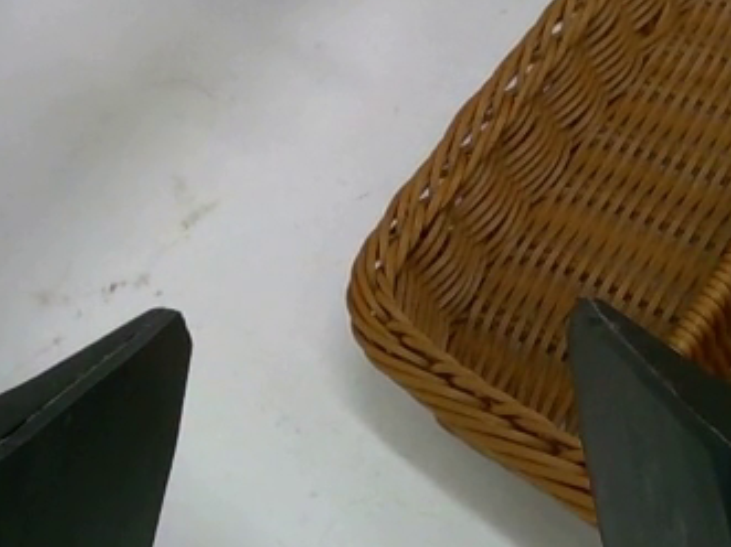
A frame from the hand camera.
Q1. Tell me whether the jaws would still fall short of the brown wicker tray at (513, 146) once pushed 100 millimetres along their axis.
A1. yes

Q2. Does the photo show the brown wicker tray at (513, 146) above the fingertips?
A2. yes

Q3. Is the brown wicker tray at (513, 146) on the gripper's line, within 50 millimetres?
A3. no

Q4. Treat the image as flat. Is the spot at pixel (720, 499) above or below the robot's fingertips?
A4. below

